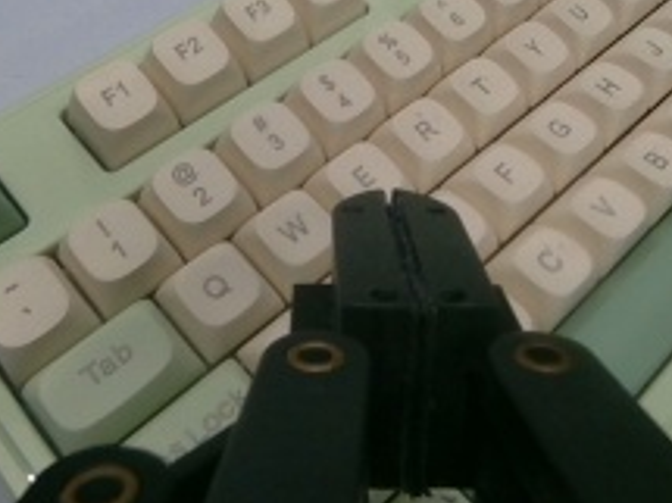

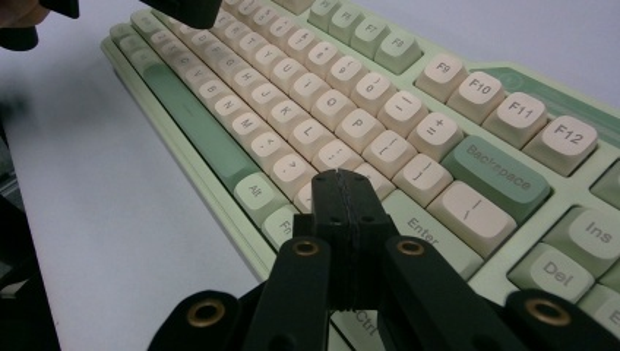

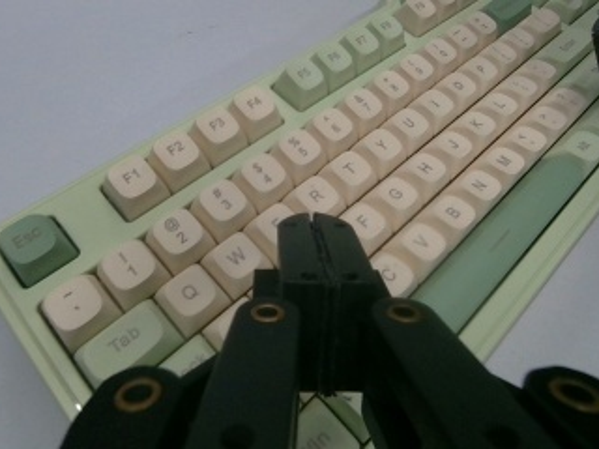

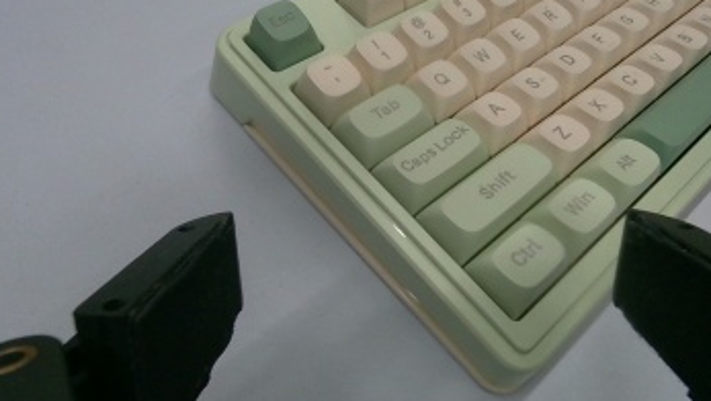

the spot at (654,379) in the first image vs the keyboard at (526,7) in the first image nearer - the spot at (654,379) in the first image
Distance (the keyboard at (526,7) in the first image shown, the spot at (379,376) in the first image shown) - 12.6 cm
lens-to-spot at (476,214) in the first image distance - 13.8 cm
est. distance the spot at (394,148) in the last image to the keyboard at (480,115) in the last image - 2.8 cm
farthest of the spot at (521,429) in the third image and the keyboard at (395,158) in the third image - the keyboard at (395,158) in the third image
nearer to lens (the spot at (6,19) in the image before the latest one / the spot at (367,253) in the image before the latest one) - the spot at (367,253) in the image before the latest one
